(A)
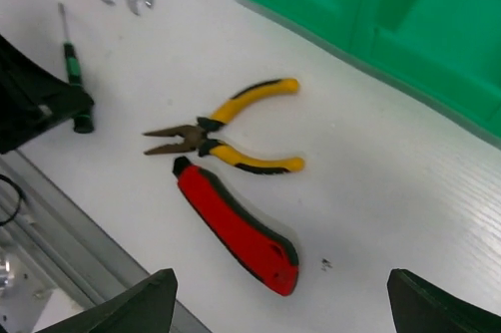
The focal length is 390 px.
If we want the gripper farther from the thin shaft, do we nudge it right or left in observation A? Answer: right
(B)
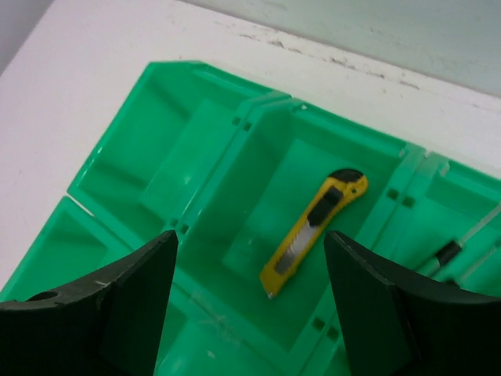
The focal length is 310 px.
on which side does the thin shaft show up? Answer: right
